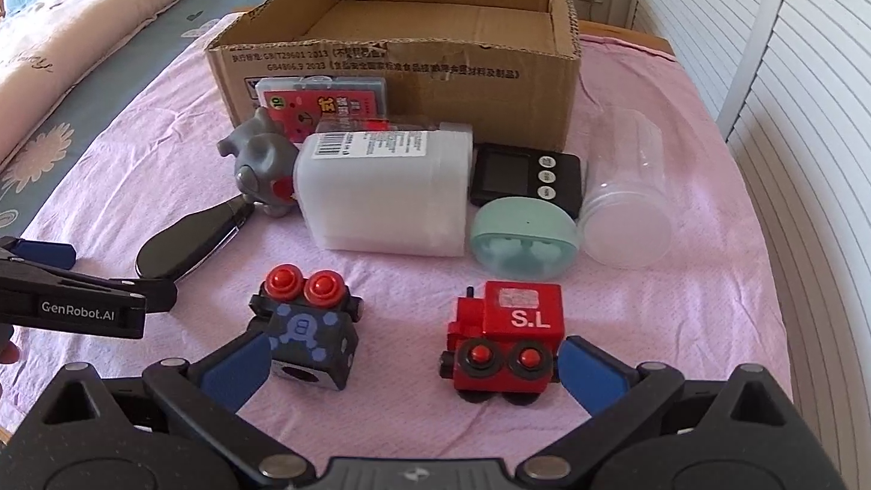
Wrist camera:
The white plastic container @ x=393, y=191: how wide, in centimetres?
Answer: My estimate is 8.2 cm.
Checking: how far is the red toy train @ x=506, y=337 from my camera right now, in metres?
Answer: Looks like 0.183 m.
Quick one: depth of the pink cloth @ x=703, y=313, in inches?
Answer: About 8.2 in.
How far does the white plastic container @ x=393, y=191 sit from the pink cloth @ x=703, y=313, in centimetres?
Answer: I get 18.1 cm.
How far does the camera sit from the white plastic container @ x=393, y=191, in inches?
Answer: It's 8.2 in away.
